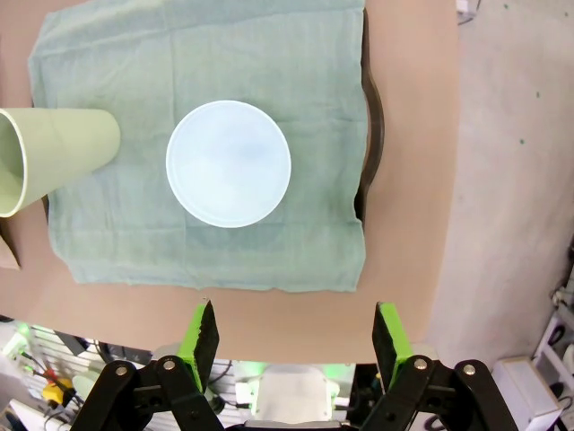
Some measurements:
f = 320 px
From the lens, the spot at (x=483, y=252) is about 1307 mm away.
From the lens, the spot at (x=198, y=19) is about 281 mm away.
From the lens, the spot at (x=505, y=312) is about 1417 mm away.
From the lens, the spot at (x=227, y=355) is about 430 mm away.
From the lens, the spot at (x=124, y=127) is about 322 mm away.
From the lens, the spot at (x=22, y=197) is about 181 mm away.
